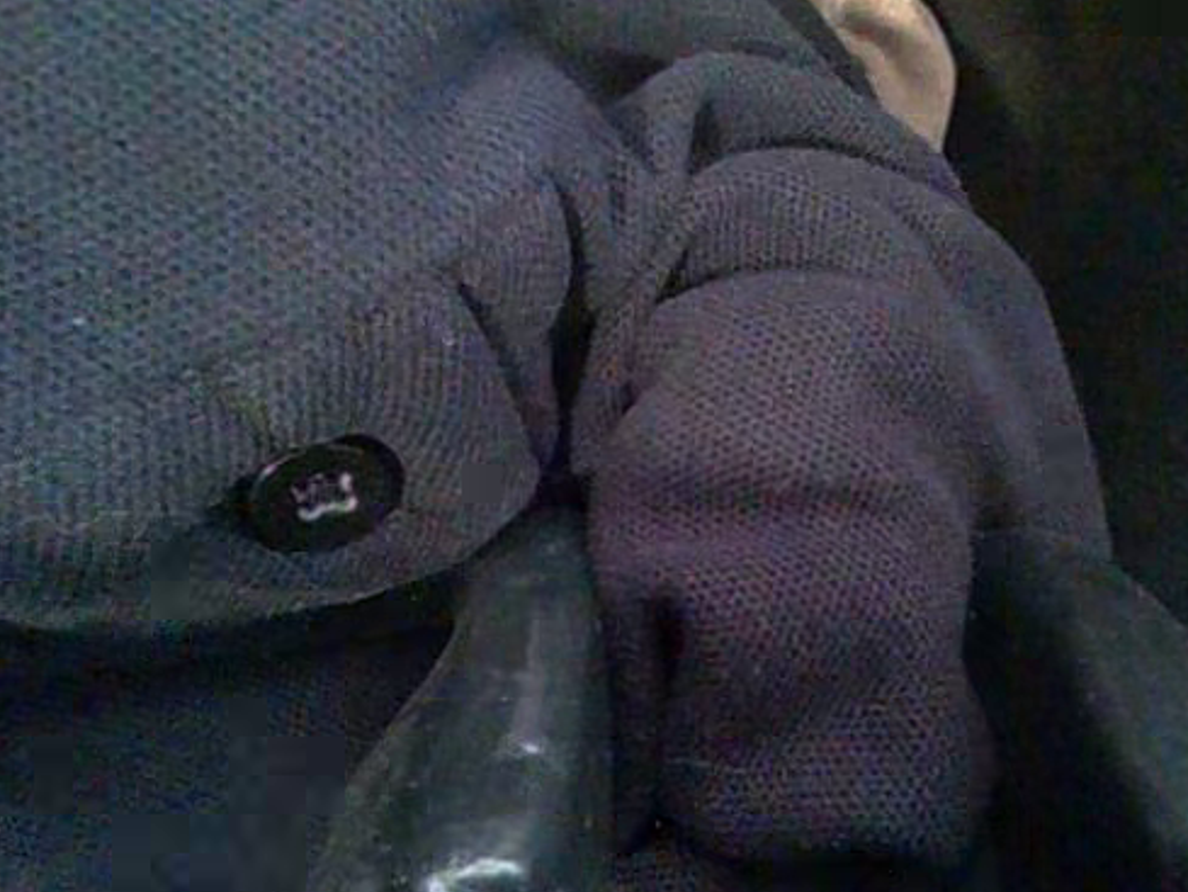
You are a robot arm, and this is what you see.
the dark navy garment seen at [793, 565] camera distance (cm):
7
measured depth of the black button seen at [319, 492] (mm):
72
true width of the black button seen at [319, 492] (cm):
1
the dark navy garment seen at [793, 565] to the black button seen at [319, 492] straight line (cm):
4
